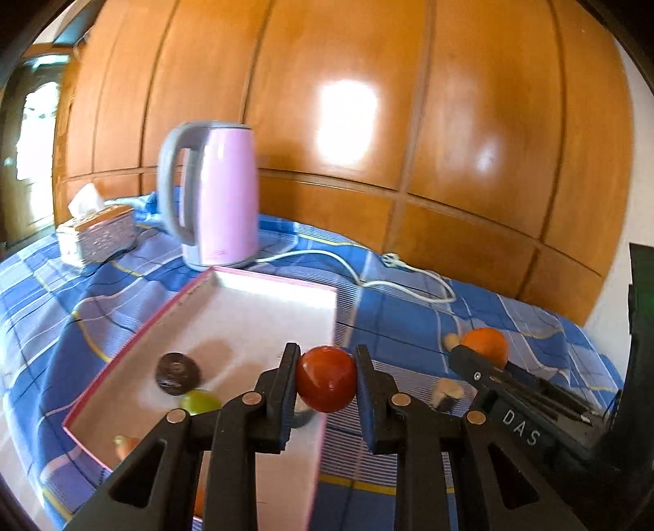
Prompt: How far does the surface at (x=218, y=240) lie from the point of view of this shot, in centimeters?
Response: ~36.7 cm

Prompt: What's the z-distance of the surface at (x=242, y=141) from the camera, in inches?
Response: ~12.8 in

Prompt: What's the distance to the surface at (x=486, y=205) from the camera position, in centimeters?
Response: ~45.7 cm

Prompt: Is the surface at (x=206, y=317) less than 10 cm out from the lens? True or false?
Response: false

